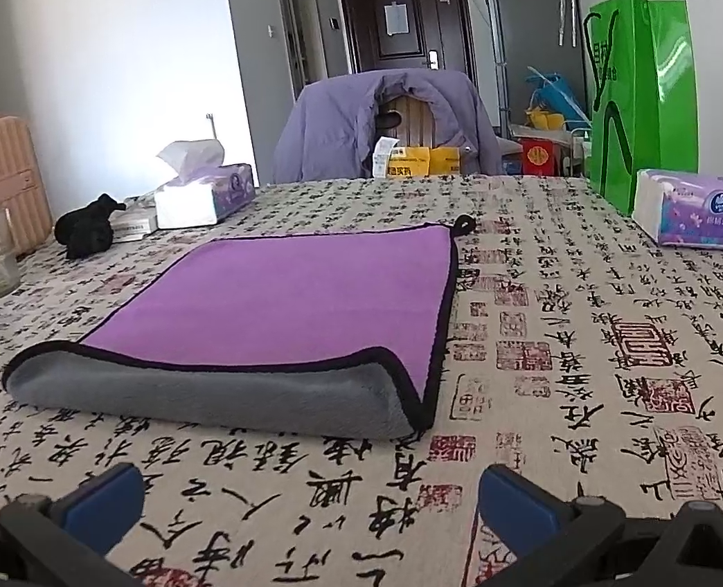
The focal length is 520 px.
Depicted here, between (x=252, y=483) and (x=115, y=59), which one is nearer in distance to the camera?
(x=252, y=483)

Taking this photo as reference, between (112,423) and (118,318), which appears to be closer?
(112,423)

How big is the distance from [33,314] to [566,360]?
20.03 inches

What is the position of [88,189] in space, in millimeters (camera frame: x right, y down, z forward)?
(-1992, -821, 3393)

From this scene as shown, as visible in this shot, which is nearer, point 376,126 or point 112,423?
point 112,423

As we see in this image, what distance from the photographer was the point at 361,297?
0.400 metres

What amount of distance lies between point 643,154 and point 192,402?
1.804 ft

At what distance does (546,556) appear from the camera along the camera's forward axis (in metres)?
0.066

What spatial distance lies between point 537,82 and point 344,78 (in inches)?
76.69

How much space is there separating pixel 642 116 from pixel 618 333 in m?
0.340

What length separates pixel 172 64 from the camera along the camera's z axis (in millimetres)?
2869

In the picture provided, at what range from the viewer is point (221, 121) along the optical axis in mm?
2984

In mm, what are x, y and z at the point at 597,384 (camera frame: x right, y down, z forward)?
(136, 49, 270)

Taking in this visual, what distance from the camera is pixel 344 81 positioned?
1232mm

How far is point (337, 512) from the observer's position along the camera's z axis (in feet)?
0.678

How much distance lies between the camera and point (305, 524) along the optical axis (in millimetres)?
201

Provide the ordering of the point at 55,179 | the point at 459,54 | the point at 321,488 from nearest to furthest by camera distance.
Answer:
the point at 321,488, the point at 55,179, the point at 459,54

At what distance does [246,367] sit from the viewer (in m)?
0.307

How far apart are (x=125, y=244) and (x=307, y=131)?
70.9 centimetres

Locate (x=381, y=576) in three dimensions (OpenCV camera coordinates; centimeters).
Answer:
(1.0, 10.6, 17.4)

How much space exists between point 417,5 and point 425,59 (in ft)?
1.814

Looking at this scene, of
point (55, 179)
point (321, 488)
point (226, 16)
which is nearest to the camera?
point (321, 488)

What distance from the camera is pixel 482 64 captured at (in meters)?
4.480
